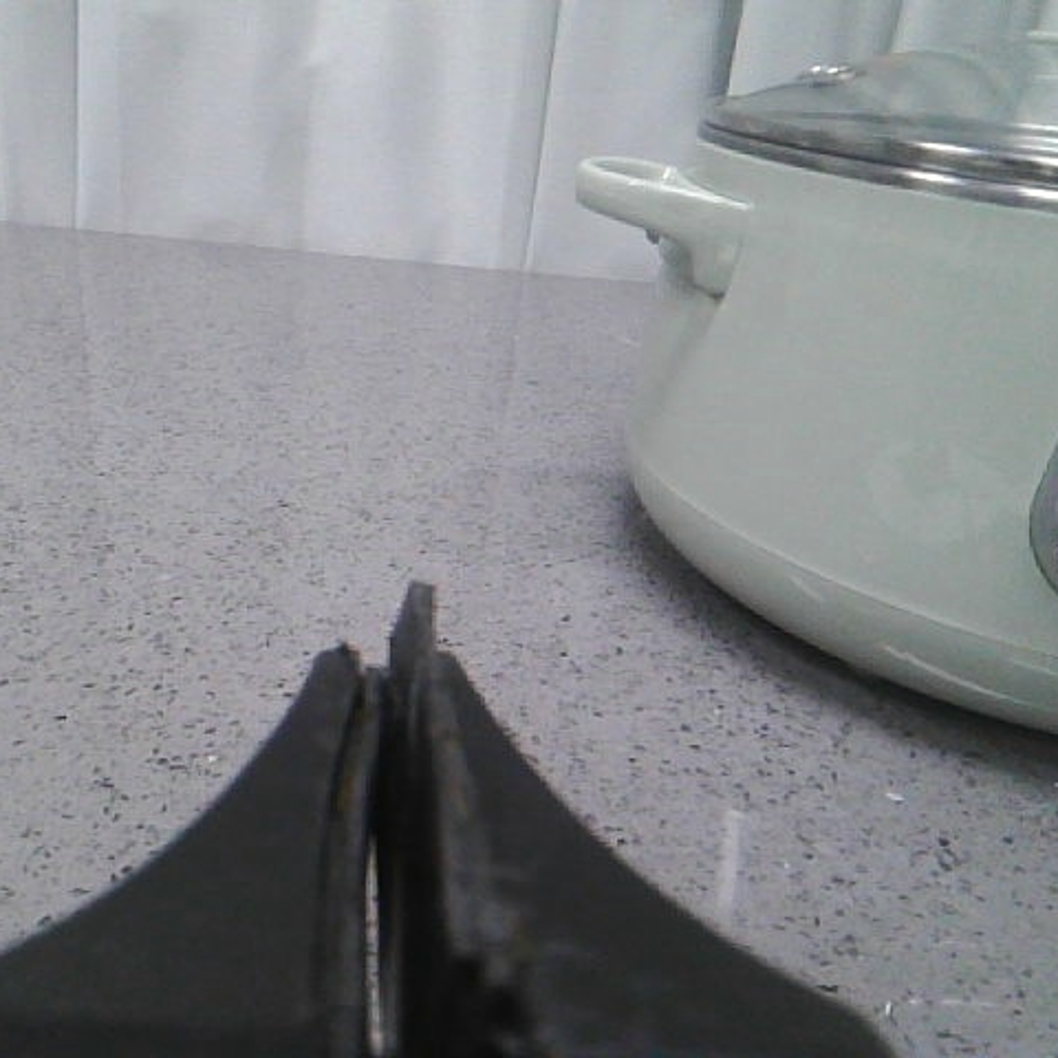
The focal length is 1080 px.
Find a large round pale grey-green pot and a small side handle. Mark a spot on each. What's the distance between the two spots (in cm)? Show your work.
Large round pale grey-green pot: at (884, 441), depth ≈ 26.0 cm
Small side handle: at (660, 208), depth ≈ 29.3 cm
Difference in the image plane ≈ 7.9 cm
Depth difference = 29.3 − 26.0 = 3.3 cm
Distance = √(difference in the image plane² + depth difference²) = √(7.9² + 3.3²) = 8.6 cm
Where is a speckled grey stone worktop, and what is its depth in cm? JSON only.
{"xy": [87, 508], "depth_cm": 36.2}
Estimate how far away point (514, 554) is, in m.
0.358
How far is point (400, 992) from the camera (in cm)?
9.5
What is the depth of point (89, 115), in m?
0.736
